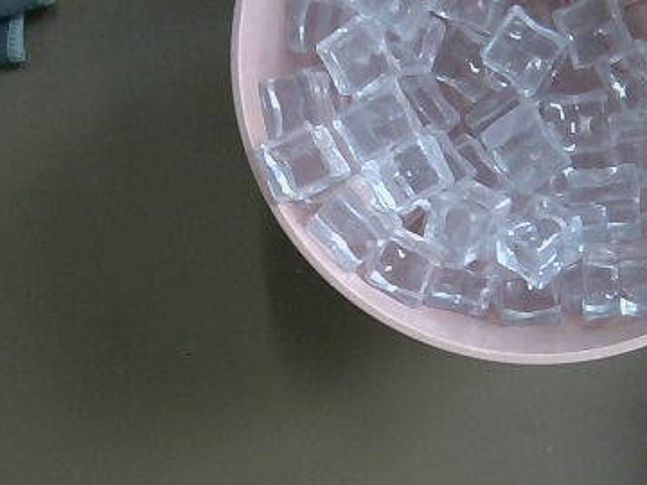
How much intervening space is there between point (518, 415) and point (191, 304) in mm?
156

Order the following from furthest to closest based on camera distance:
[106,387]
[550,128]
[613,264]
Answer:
[106,387], [550,128], [613,264]

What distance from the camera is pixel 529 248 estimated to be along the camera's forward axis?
298mm

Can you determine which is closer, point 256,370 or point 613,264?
point 613,264

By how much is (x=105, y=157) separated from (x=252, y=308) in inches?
3.79

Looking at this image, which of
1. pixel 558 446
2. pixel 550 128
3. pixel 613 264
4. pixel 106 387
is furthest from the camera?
pixel 106 387

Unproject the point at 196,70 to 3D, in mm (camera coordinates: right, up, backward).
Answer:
(-57, 77, -385)

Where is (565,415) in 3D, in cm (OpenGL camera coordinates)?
(10.7, -7.7, -35.9)

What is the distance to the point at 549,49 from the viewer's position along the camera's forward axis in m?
0.315

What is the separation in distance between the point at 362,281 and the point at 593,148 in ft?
0.338

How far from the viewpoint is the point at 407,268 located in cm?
30.4

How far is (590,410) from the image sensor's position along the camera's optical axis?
0.358 metres

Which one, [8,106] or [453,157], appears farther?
[8,106]

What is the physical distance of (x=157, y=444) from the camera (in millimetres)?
381

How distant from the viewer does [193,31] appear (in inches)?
15.19

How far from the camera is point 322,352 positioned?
374 millimetres

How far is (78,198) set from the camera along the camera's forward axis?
1.278ft

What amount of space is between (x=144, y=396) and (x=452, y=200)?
0.175m

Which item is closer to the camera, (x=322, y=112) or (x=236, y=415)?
(x=322, y=112)

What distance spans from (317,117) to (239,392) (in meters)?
0.143

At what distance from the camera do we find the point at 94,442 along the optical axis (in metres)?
0.385

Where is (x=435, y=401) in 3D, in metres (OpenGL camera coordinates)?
(0.050, -0.071, -0.366)

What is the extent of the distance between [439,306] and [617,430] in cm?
11.5
